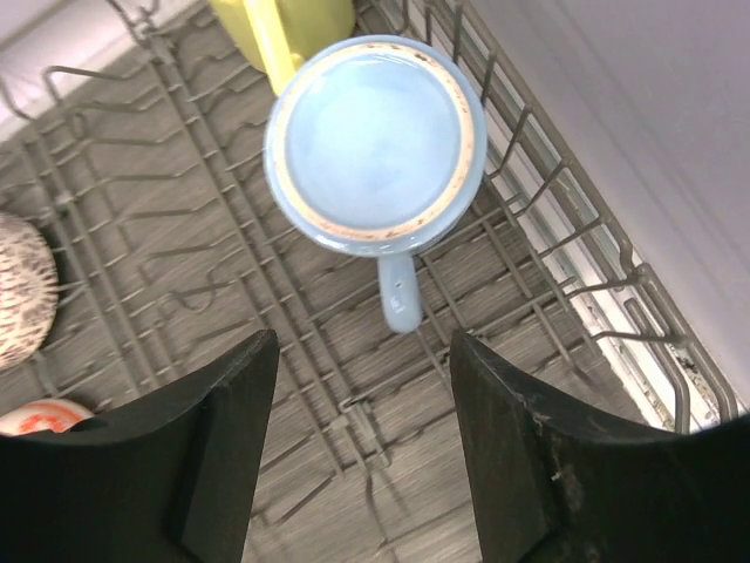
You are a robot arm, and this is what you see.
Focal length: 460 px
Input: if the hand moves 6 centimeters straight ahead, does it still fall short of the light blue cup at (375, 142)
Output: yes
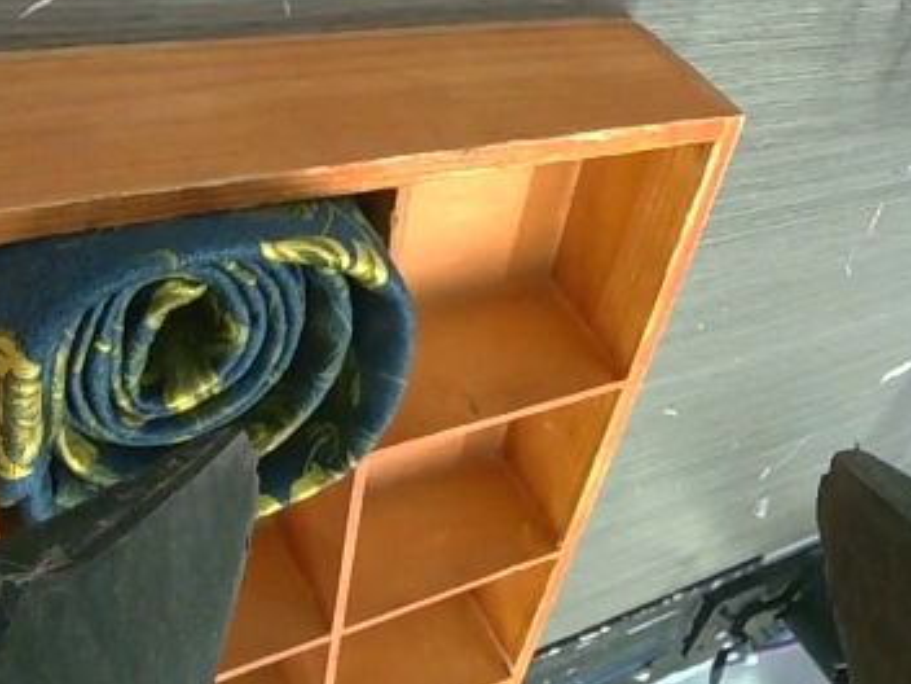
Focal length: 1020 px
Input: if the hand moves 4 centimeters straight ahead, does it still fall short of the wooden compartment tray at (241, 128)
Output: yes
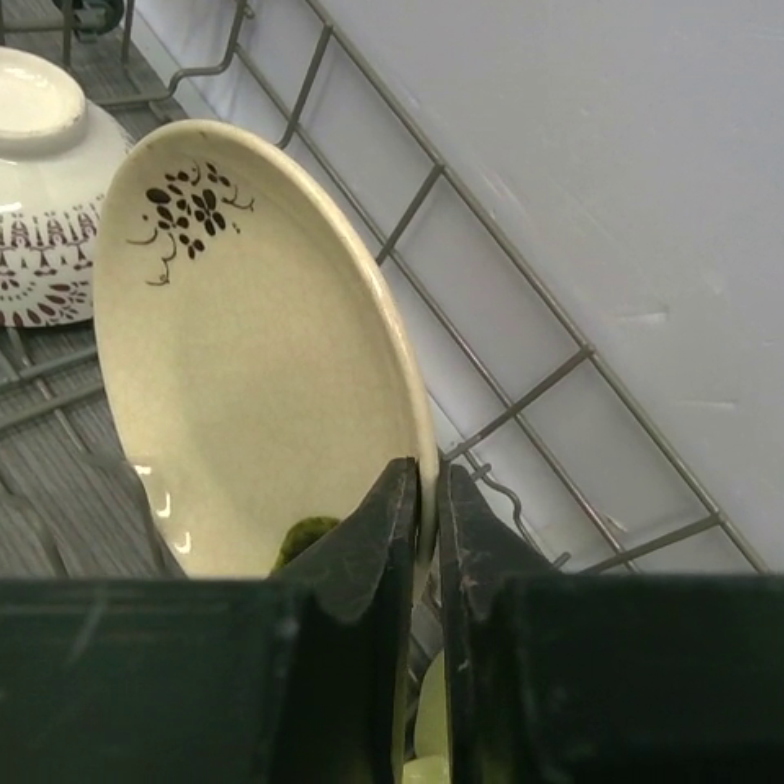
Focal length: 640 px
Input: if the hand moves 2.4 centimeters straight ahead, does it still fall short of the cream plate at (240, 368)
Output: yes
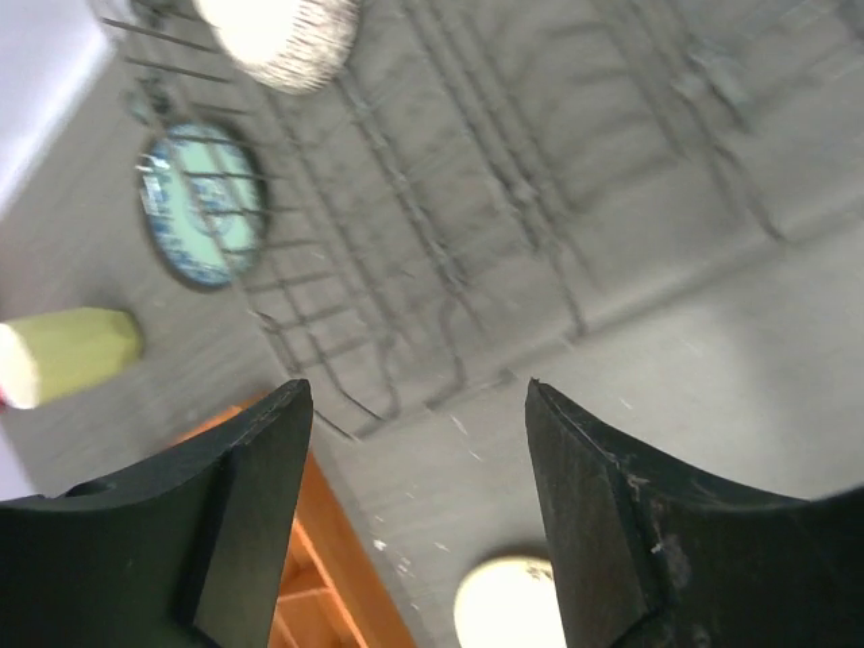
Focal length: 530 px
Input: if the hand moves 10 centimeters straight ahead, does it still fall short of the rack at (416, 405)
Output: yes
